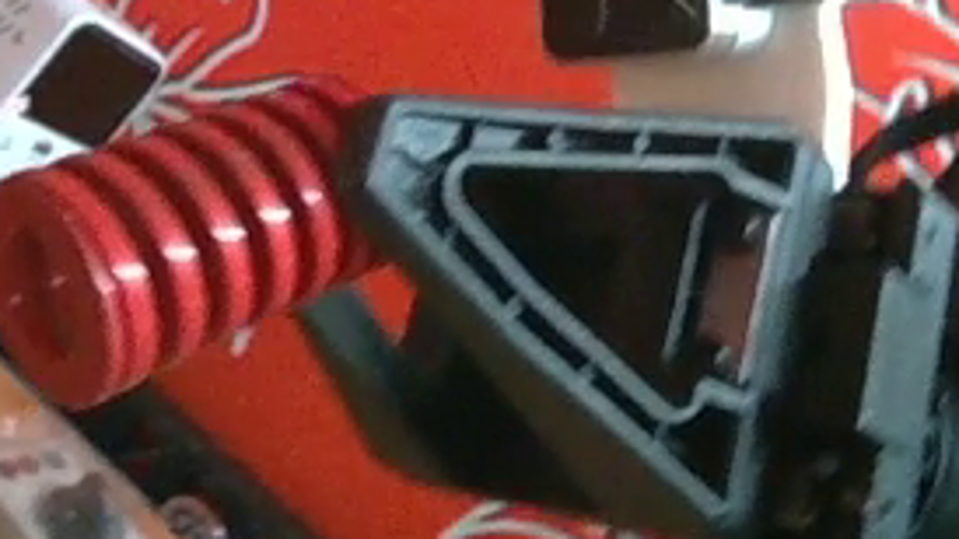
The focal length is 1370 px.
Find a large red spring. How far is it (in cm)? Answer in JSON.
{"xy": [131, 253], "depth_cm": 15.9}
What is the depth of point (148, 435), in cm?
77.3
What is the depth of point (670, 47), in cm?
25.7
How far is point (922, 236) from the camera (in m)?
0.220
